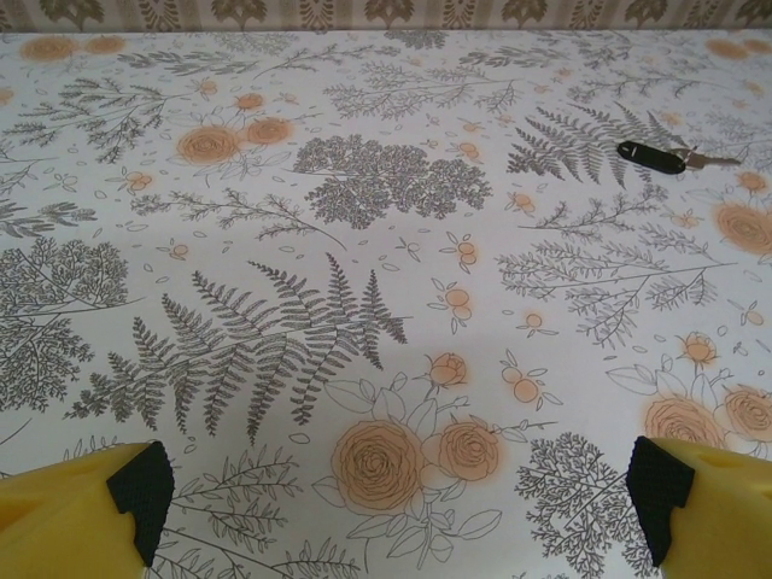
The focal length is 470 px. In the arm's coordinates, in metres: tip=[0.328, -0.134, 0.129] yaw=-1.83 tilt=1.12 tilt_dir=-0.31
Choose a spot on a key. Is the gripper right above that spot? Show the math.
Key: pixel (653, 156)
Going straight down, the gripper lands at: (371, 557)
Offset right in the picture ≈ 0.202 m
Offset up in the picture ≈ 0.260 m
Picture right, in the arm's axes = (cos(yaw), sin(yaw)) = (cos(-1.83), sin(-1.83)) = (-0.256, -0.967)
Picture up, in the arm's axes = (-sin(yaw), cos(yaw)) = (0.967, -0.256)
Move = offset right × picture right + offset up × picture up = 0.202 × (-0.256, -0.967) + 0.260 × (0.967, -0.256) = (0.200, -0.262) m
Target = tip + move = (0.328, -0.134) + (0.200, -0.262) = (0.528, -0.396) m
Length of the move = √(0.200² + (-0.262)²) = 0.330 m
Lined up (within 0.02 m)? 0.330 ≥ 0.02, so no
